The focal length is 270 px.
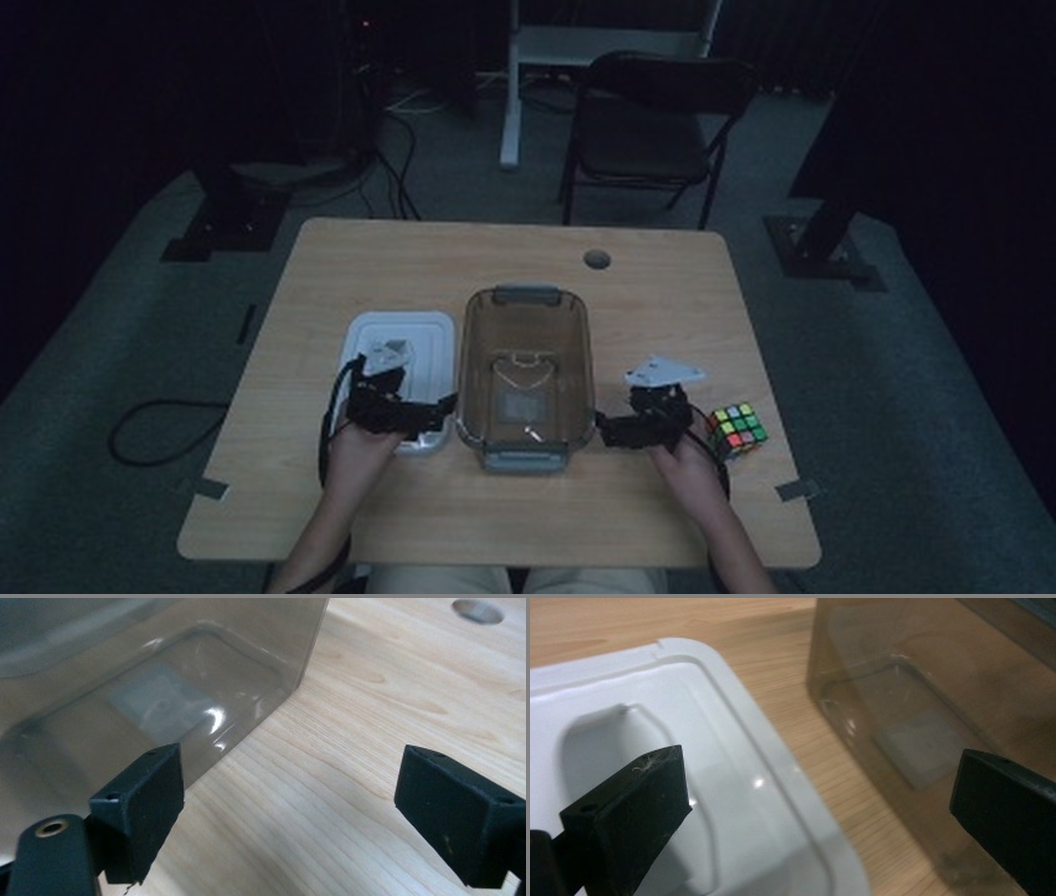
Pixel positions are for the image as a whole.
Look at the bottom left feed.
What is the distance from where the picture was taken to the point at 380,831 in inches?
5.92

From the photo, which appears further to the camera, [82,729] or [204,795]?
[82,729]

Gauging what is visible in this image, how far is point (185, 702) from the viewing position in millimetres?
198

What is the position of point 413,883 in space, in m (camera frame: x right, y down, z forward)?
(0.077, 0.070, 0.136)

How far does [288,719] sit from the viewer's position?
0.193 metres

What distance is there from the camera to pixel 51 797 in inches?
6.11

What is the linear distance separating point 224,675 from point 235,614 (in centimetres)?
8.5

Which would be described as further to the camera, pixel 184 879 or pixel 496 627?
pixel 496 627

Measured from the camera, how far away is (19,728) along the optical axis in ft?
0.598

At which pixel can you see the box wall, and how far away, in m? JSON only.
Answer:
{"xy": [154, 696], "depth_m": 0.201}

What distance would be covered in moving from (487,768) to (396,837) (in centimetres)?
8.6

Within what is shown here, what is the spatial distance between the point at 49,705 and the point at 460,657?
335 mm

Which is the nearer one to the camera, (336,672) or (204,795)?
(204,795)

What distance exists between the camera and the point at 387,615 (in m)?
0.270

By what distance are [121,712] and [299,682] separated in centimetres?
13.5

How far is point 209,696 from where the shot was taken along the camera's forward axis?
0.663ft

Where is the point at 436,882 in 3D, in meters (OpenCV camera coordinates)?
(0.089, 0.069, 0.137)

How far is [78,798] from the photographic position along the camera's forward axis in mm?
155
